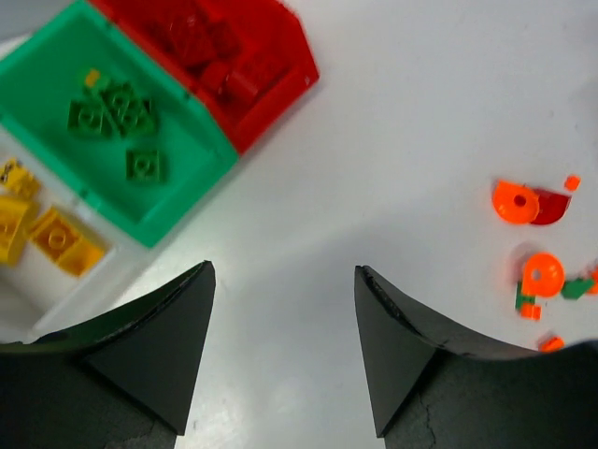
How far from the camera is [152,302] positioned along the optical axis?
0.323 feet

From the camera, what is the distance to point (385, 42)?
0.42 meters

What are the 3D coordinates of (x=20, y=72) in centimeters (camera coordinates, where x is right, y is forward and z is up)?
(-22.7, 29.5, 12.6)

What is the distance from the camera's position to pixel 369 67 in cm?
41.7

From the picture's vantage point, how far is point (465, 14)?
0.44m

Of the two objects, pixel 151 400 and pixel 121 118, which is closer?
pixel 151 400

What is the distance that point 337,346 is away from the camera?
0.37 m

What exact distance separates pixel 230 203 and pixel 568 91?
1.427 ft

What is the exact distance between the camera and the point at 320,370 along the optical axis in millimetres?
367

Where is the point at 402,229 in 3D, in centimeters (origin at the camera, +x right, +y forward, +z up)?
(11.3, 39.7, -0.3)

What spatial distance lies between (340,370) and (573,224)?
0.32 metres

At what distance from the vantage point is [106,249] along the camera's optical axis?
328 mm

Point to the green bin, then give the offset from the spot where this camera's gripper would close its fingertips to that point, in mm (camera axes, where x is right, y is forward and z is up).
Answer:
(182, 187), offset (-97, 177, 53)

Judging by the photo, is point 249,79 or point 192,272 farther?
point 249,79

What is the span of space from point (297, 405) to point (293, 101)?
304 mm

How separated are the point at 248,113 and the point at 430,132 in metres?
0.21

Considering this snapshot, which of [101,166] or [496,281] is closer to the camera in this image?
[101,166]

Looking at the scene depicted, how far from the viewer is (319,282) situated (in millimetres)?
378
